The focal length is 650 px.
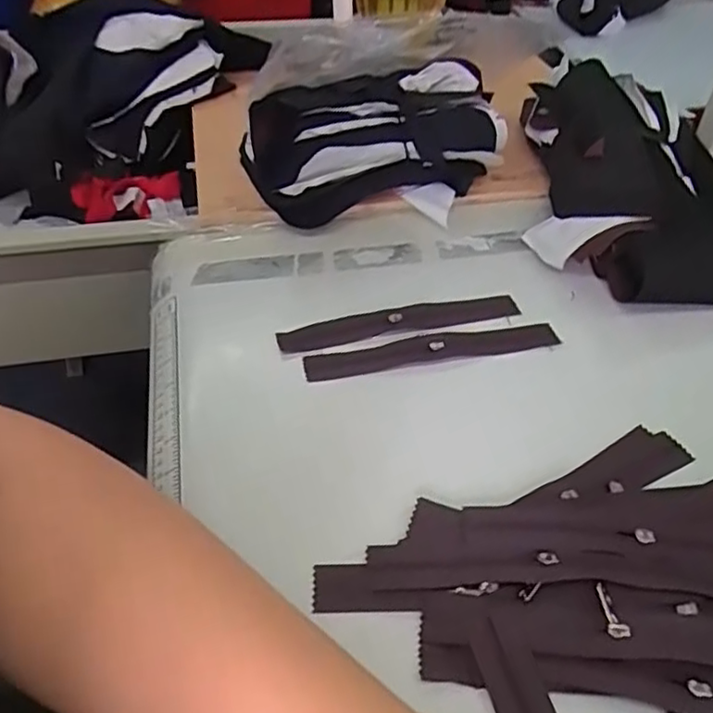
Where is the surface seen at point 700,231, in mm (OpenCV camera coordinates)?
(266, -96, 502)

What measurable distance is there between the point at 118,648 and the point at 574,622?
210 mm

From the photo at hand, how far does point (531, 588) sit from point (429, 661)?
0.207 feet

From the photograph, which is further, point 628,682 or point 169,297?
point 169,297

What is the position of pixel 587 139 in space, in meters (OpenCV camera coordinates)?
(0.202, -0.190, 0.570)

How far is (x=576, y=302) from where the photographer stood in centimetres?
51.2

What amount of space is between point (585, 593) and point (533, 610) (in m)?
0.028

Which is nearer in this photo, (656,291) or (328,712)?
(328,712)

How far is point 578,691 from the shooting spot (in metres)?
0.301

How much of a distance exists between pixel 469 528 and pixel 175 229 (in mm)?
370

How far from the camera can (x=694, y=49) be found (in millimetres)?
1085

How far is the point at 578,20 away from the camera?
39.66 inches

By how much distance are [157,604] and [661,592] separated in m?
0.243

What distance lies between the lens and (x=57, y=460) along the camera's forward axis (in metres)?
0.267

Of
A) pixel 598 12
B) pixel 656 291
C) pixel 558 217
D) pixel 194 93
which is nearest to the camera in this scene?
pixel 656 291

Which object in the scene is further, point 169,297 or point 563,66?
point 563,66

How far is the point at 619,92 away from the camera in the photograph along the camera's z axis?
63.5cm

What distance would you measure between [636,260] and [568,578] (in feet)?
0.874

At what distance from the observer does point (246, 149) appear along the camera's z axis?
0.641 m

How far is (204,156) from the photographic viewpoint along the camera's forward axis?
0.839 metres

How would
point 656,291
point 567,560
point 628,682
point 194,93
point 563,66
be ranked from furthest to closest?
point 194,93
point 563,66
point 656,291
point 567,560
point 628,682

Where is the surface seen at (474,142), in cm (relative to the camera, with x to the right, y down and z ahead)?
(10.8, -19.5, 59.2)

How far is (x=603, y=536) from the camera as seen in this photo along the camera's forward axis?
348mm
